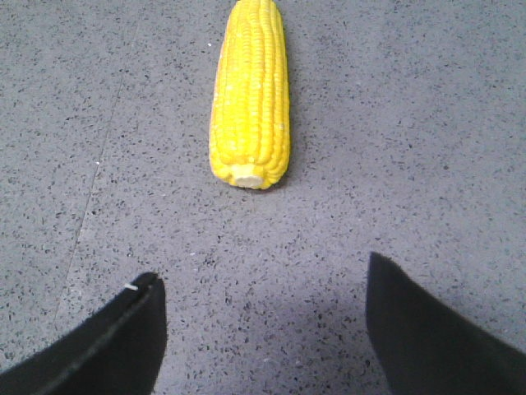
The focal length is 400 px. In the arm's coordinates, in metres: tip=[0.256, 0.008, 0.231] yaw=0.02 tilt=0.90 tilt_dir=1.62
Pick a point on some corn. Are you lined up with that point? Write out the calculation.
Corn: pixel (249, 123)
Spot straight below the gripper: (280, 362)
Gap right in the image ~ -0.012 m
Gap up in the image ~ 0.126 m
Image right, in the arm's axes = (cos(yaw), sin(yaw)) = (cos(0.02), sin(0.02)) = (1.000, 0.020)
Image up, in the arm's axes = (-sin(yaw), cos(yaw)) = (-0.020, 1.000)
Move = gap right * image right + gap up * image up = -0.012 * (1.000, 0.020) + 0.126 * (-0.020, 1.000) = (-0.015, 0.126) m
Goal = tip + move = (0.256, 0.008) + (-0.015, 0.126) = (0.241, 0.134) m
Distance to move = sqrt((-0.015)**2 + 0.126**2) = 0.127 m
Lined up (within 0.02 m)? 0.127 >= 0.02, so no
